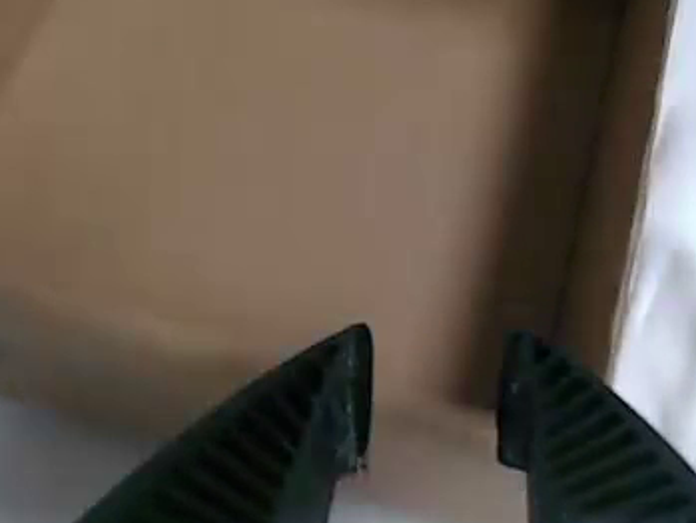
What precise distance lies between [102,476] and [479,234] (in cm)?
10.5

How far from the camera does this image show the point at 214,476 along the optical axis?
0.346 ft

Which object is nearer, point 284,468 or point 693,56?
point 284,468

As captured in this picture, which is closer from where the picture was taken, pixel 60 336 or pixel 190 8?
pixel 60 336

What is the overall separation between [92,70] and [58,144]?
25 mm

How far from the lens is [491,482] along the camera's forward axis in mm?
162

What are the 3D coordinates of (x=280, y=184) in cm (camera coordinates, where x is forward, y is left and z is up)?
(23.2, 1.7, 2.0)

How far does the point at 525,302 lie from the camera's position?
0.714 ft

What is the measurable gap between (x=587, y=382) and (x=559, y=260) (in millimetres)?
107

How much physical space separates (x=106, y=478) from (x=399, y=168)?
0.339 feet

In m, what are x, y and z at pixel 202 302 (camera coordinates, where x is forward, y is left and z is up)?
(0.214, 0.034, -0.010)

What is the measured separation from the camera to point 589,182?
0.766 ft

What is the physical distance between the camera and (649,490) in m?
0.098

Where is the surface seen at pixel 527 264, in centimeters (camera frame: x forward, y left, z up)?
(22.4, -4.5, -0.1)

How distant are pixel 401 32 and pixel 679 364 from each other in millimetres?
123

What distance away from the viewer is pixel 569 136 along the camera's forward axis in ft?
0.803

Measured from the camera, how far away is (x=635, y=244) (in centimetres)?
17.2

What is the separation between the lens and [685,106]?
0.778ft

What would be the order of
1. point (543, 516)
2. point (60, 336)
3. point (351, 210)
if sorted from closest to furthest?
point (543, 516) < point (60, 336) < point (351, 210)

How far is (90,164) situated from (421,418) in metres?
0.126

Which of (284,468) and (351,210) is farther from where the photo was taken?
(351,210)

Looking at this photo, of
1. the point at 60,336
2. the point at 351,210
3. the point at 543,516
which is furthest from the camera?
the point at 351,210

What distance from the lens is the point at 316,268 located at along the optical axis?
0.220 m
